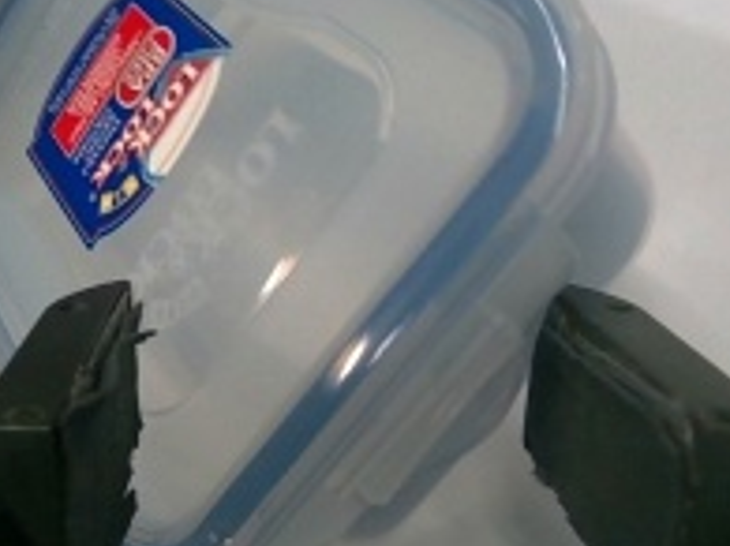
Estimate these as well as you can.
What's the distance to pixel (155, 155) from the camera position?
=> 113 millimeters
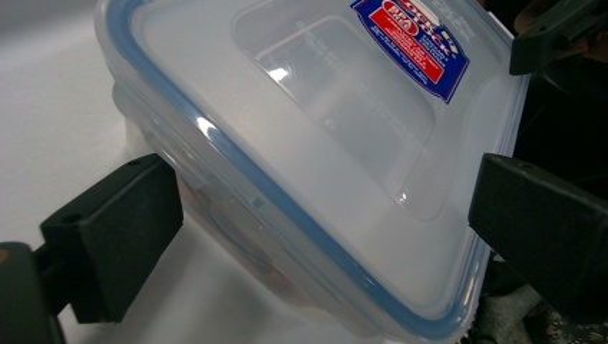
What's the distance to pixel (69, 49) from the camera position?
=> 131 millimeters
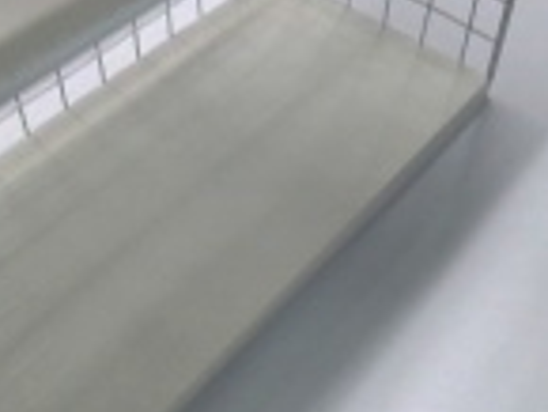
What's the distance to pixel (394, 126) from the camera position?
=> 411 millimeters
